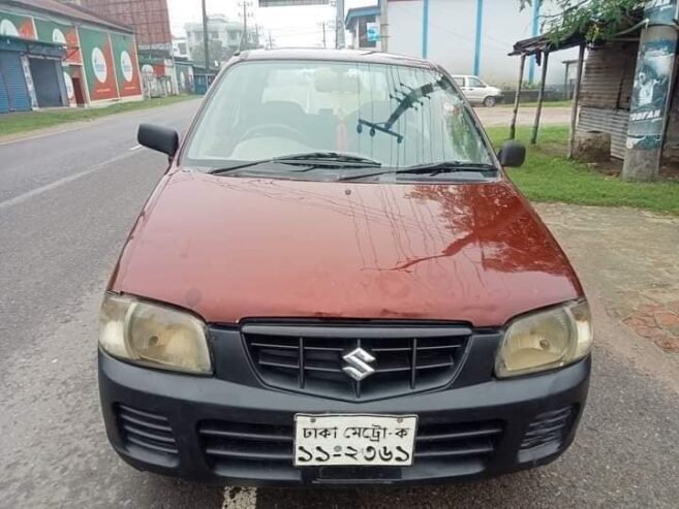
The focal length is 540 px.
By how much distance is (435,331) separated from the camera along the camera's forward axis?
161 centimetres

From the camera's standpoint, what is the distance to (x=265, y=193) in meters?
2.28

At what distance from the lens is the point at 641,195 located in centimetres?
715

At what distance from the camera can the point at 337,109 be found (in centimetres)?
293

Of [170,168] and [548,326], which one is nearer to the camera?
[548,326]

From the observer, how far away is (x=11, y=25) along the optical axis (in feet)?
83.2

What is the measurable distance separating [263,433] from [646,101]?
26.4 ft

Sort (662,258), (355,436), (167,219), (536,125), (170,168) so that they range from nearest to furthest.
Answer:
(355,436) → (167,219) → (170,168) → (662,258) → (536,125)

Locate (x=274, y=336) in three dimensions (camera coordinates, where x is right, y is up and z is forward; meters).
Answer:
(-0.19, -0.24, 1.60)

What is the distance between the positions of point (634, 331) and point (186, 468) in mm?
3016

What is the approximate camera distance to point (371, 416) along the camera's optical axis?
5.19 ft

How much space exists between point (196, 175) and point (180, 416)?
1.21 meters

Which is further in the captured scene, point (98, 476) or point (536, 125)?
point (536, 125)

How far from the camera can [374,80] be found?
3113 millimetres

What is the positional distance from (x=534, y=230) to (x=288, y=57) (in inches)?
72.8

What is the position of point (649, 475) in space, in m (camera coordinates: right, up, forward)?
(1.29, -0.92, 2.24)

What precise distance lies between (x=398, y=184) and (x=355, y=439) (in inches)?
47.7

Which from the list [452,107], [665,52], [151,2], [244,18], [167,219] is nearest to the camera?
[167,219]

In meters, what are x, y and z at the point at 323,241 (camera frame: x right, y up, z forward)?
(-0.05, 0.05, 1.89)

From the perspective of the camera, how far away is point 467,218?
2139 millimetres

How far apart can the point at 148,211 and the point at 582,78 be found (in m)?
11.9

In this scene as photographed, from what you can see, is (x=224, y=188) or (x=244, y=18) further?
(x=244, y=18)

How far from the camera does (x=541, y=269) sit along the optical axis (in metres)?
1.85
